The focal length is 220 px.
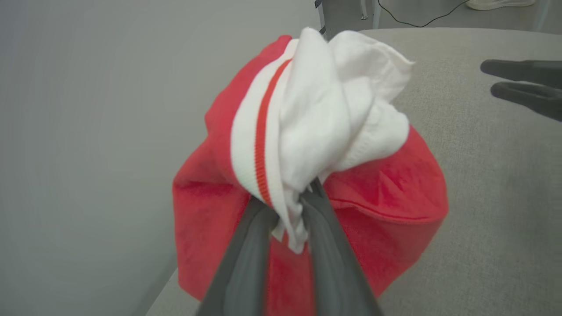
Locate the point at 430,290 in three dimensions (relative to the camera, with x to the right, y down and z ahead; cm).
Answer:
(15.0, 14.0, 20.7)

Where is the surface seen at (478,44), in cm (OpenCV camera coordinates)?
(38.6, -20.8, 40.1)

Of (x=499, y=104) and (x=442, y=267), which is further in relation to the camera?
(x=499, y=104)

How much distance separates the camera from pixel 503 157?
267 millimetres

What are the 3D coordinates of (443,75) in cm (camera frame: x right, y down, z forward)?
(29.6, -13.8, 38.2)

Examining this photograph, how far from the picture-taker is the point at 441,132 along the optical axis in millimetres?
315

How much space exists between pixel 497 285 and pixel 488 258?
0.026 meters

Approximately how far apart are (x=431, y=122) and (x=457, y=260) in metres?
0.203

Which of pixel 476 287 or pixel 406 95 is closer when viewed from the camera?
pixel 476 287

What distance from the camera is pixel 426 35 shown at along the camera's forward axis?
46.9 centimetres

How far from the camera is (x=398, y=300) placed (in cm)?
20.8

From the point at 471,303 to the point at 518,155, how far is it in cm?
20.0

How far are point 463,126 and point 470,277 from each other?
21.2 centimetres

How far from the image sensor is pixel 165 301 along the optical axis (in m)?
0.268

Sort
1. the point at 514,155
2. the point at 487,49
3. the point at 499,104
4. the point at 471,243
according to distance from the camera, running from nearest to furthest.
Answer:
the point at 471,243 < the point at 514,155 < the point at 499,104 < the point at 487,49

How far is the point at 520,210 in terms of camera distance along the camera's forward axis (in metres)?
0.227

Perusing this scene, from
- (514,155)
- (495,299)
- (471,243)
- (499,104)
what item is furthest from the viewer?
(499,104)

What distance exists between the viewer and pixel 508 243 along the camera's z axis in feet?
0.699

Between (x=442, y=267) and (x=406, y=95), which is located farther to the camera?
(x=406, y=95)

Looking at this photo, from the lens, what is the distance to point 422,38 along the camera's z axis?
1.525ft

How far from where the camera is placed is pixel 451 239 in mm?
229

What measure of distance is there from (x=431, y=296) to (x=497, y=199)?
0.458 ft
